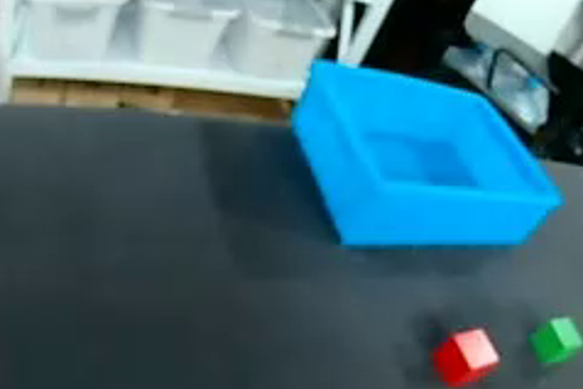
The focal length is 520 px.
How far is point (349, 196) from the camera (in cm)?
39.9
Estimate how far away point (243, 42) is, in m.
1.522
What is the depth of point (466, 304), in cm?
42.7
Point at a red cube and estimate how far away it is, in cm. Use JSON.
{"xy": [464, 353], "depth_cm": 34.6}
